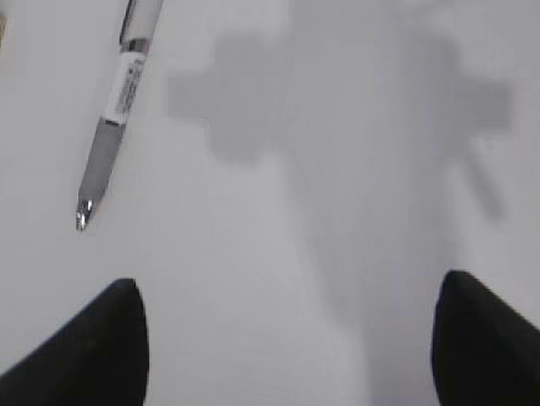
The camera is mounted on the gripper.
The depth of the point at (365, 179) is ten inches.
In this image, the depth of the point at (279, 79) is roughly eleven inches.
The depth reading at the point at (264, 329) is eleven inches.
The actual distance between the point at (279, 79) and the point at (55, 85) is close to four inches.
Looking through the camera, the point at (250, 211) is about eleven inches away.
